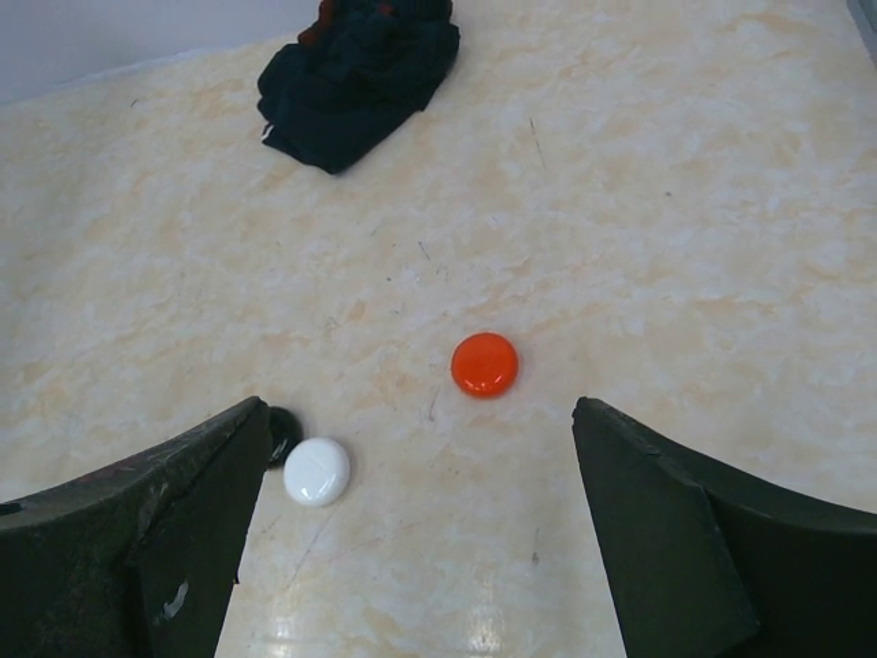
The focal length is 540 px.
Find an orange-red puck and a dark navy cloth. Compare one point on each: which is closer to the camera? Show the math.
Orange-red puck: at (485, 357), depth ~ 38.3 cm
Dark navy cloth: at (370, 65), depth ~ 51.6 cm
Comparison: 38.3 < 51.6
Answer: orange-red puck
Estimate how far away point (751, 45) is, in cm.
47.0
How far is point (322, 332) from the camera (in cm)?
45.6
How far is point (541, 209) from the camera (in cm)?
45.2
